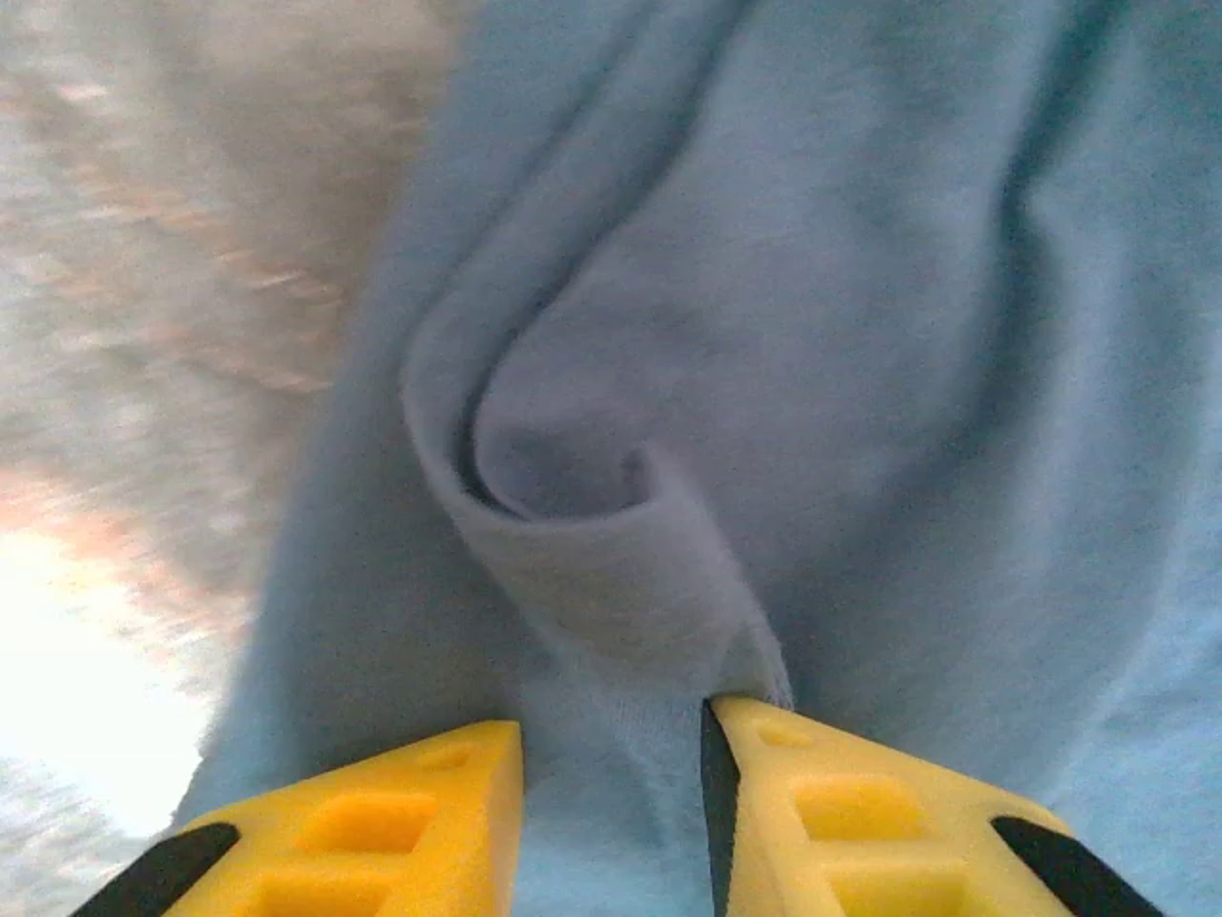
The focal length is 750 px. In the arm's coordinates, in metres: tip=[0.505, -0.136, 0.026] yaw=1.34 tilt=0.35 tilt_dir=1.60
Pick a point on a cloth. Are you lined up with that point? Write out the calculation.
Cloth: at (783, 373)
Where the gripper would land: (606, 728)
Error right in the image ≈ 0.025 m
Error up in the image ≈ 0.043 m
Image right, in the arm's axes = (cos(yaw), sin(yaw)) = (cos(1.34), sin(1.34)) = (0.229, 0.973)
Image up, in the arm's axes = (-sin(yaw), cos(yaw)) = (-0.973, 0.229)
Move = error right * image right + error up * image up = 0.025 * (0.229, 0.973) + 0.043 * (-0.973, 0.229) = (-0.036, 0.034) m
Target = tip + move = (0.505, -0.136) + (-0.036, 0.034) = (0.469, -0.102) m
Length of the move = sqrt((-0.036)^2 + 0.034^2) = 0.050 m
Lined up (within 0.02 m)? 0.050 >= 0.02, so no
